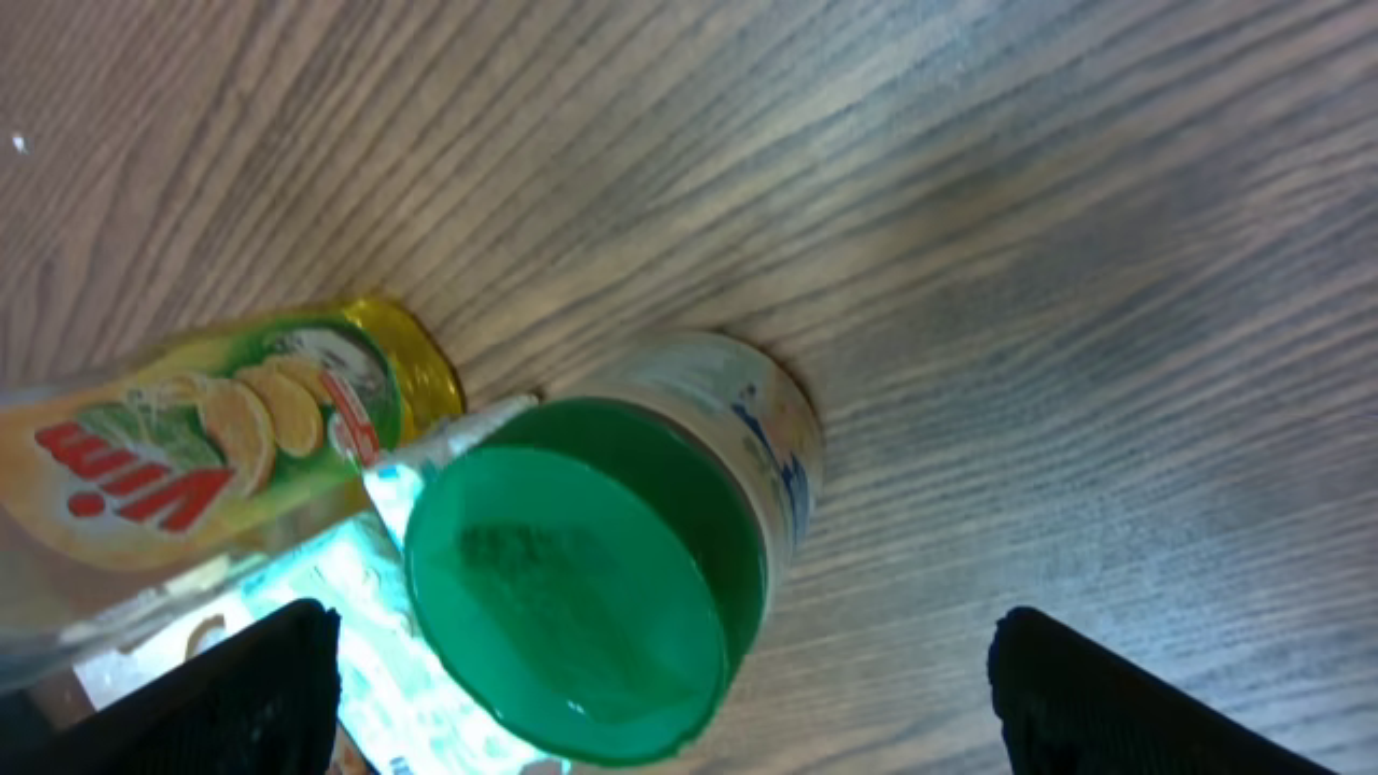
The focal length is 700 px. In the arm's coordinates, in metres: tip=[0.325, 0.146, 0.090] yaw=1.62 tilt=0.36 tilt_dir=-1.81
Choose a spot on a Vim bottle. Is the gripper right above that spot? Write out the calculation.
Vim bottle: pixel (192, 440)
Where the gripper would land: (729, 552)
Error right in the image ≈ -0.122 m
Error up in the image ≈ 0.003 m
Image right, in the arm's axes = (cos(yaw), sin(yaw)) = (cos(1.62), sin(1.62)) = (-0.049, 0.999)
Image up, in the arm's axes = (-sin(yaw), cos(yaw)) = (-0.999, -0.049)
Move = error right * image right + error up * image up = -0.122 * (-0.049, 0.999) + 0.003 * (-0.999, -0.049) = (0.003, -0.122) m
Target = tip + move = (0.325, 0.146) + (0.003, -0.122) = (0.328, 0.024) m
Length of the move = sqrt(0.003^2 + (-0.122)^2) = 0.122 m
Lined up (within 0.02 m)? 0.122 >= 0.02, so no
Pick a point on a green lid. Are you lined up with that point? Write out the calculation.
Green lid: pixel (582, 571)
Where the gripper would land: (729, 552)
Error right in the image ≈ -0.024 m
Error up in the image ≈ -0.005 m
Image right, in the arm's axes = (cos(yaw), sin(yaw)) = (cos(1.62), sin(1.62)) = (-0.049, 0.999)
Image up, in the arm's axes = (-sin(yaw), cos(yaw)) = (-0.999, -0.049)
Move = error right * image right + error up * image up = -0.024 * (-0.049, 0.999) + (-0.005) * (-0.999, -0.049) = (0.006, -0.024) m
Target = tip + move = (0.325, 0.146) + (0.006, -0.024) = (0.331, 0.122) m
Length of the move = sqrt(0.006^2 + (-0.024)^2) = 0.025 m
Lined up (within 0.02 m)? 0.025 >= 0.02, so no
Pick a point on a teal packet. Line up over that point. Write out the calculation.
Teal packet: pixel (384, 638)
Where the gripper would land: (729, 552)
Error right in the image ≈ -0.137 m
Error up in the image ≈ -0.095 m
Image right, in the arm's axes = (cos(yaw), sin(yaw)) = (cos(1.62), sin(1.62)) = (-0.049, 0.999)
Image up, in the arm's axes = (-sin(yaw), cos(yaw)) = (-0.999, -0.049)
Move = error right * image right + error up * image up = -0.137 * (-0.049, 0.999) + (-0.095) * (-0.999, -0.049) = (0.102, -0.132) m
Target = tip + move = (0.325, 0.146) + (0.102, -0.132) = (0.427, 0.014) m
Length of the move = sqrt(0.102^2 + (-0.132)^2) = 0.167 m
Already lined up (within 0.02 m)? 0.167 >= 0.02, so no
